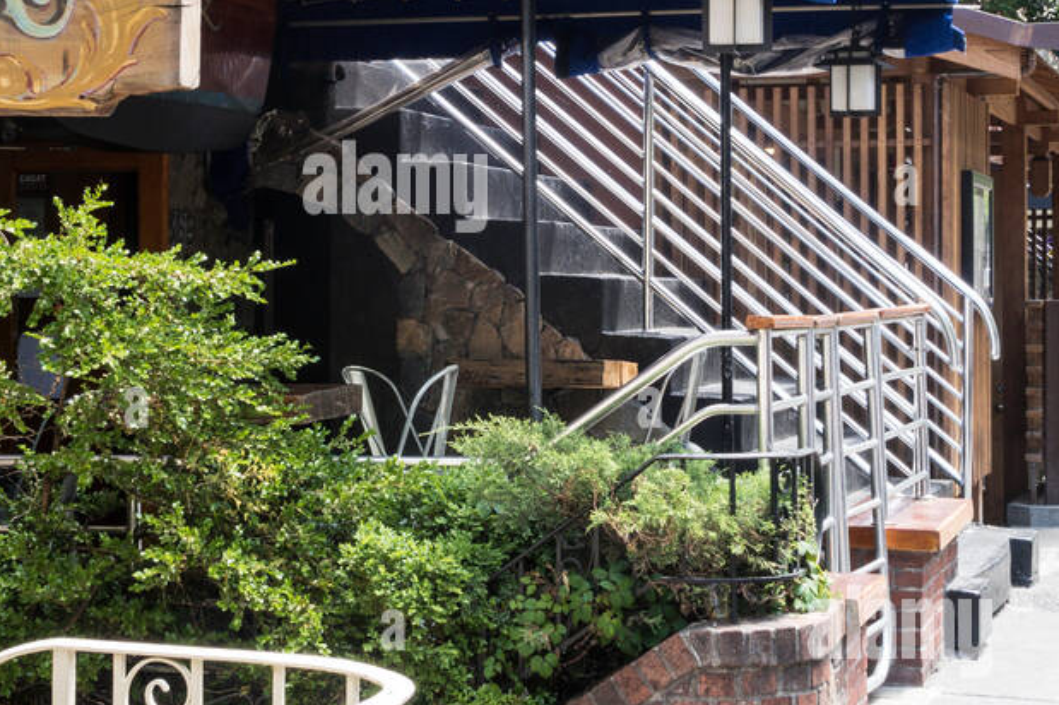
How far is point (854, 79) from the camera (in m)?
9.51
